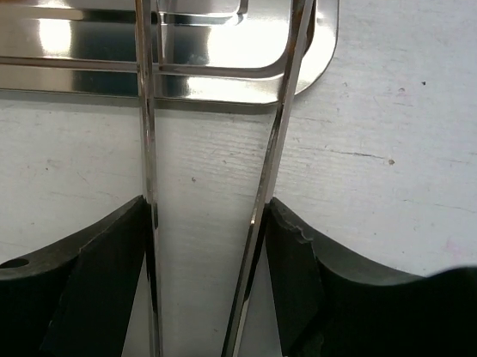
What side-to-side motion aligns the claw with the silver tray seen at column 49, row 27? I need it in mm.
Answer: left: 78
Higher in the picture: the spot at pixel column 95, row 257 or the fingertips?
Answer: the fingertips
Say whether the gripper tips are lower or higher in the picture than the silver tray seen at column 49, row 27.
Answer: lower
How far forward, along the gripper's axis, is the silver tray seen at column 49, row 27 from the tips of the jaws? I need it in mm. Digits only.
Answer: 75
